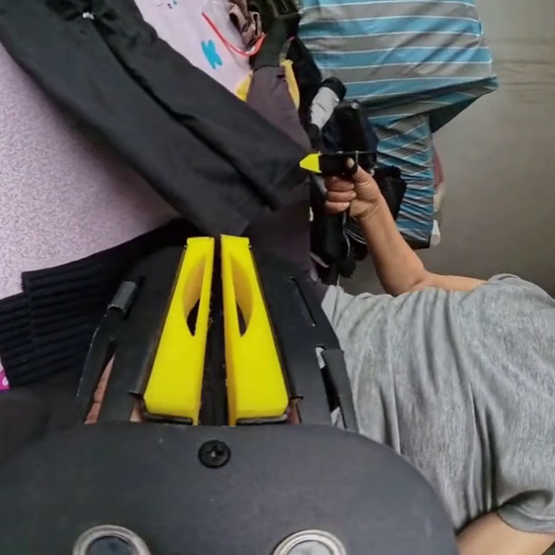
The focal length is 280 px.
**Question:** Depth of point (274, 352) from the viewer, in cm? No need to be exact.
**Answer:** 8 cm

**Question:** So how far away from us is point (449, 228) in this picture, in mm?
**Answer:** 2066 mm

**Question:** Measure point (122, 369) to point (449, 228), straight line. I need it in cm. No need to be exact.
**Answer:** 251 cm

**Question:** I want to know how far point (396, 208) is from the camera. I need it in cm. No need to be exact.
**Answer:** 154 cm

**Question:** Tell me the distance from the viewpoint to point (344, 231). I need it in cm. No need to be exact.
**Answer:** 121 cm

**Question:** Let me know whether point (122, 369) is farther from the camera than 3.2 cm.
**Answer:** Yes

